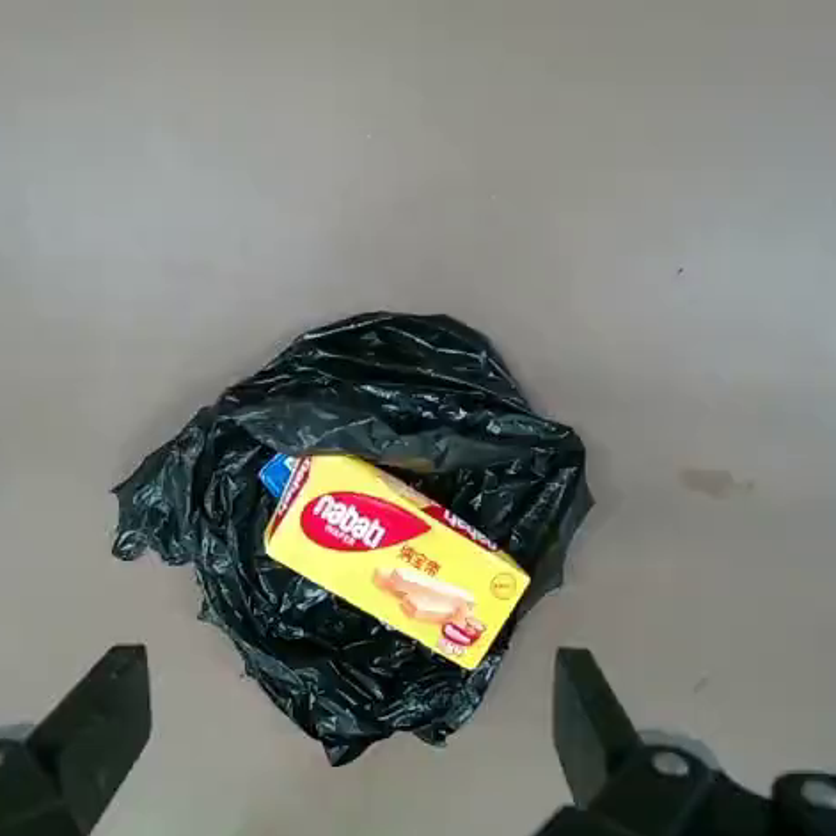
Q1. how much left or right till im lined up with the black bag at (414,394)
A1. 0.020 m to the right

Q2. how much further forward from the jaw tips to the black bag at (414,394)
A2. 0.422 m

